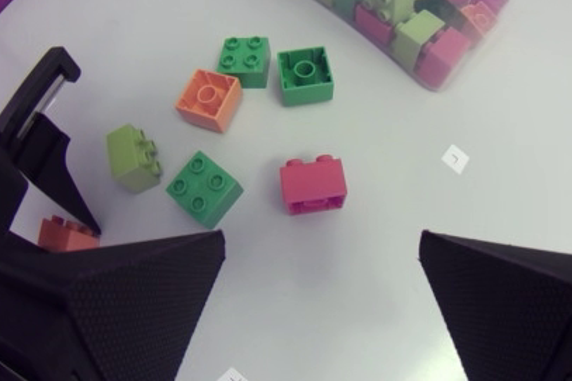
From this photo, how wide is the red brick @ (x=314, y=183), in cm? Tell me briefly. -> Close to 3.2 cm.
